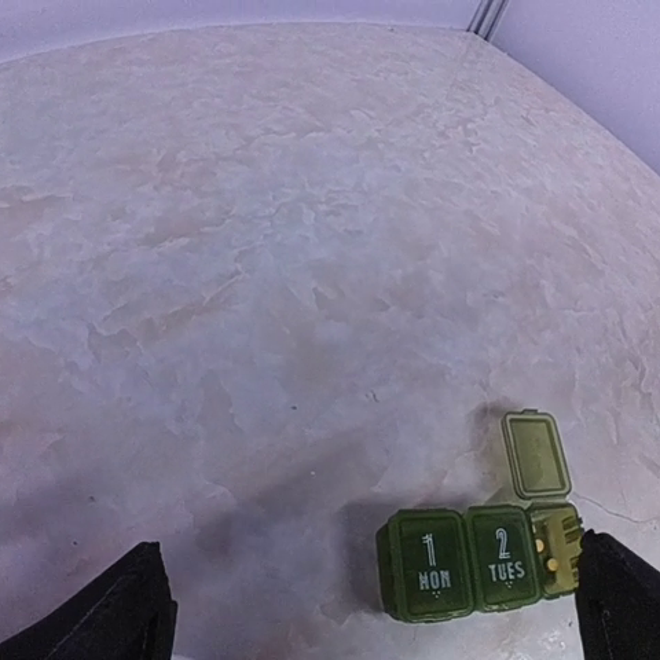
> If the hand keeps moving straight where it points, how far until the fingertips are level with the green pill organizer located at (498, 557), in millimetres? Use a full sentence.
Moving straight along its axis, the tool tip reaches the level of the green pill organizer located at (498, 557) after 45 millimetres.
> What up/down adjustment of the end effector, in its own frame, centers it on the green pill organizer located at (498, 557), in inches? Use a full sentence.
The up/down offset of the green pill organizer located at (498, 557) from the tool axis, in the end effector's frame, is 2.3 inches down.
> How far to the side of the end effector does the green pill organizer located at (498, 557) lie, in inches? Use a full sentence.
Measured left/right from the fingertips, the green pill organizer located at (498, 557) sits 1.8 inches to the right.
